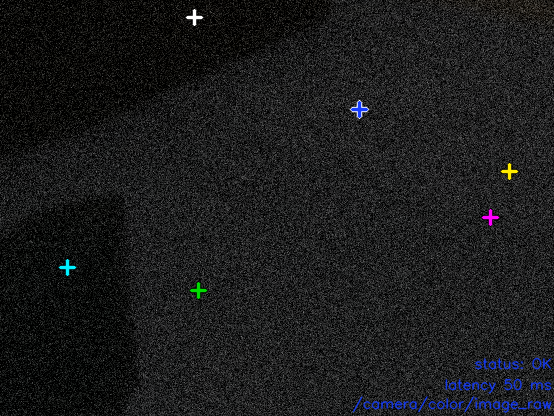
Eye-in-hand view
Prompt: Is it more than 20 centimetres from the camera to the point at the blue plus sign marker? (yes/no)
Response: yes

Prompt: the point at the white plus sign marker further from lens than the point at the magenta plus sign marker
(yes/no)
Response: yes

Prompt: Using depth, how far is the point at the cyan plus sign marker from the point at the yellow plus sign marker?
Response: 31.7 centimetres

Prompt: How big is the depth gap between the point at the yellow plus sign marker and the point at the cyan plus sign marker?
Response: 29.0 centimetres

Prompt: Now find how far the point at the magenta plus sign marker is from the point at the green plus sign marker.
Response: 12.3 centimetres

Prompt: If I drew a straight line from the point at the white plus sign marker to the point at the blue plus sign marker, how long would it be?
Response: 11.6 centimetres

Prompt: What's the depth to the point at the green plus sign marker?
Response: 32.7 centimetres

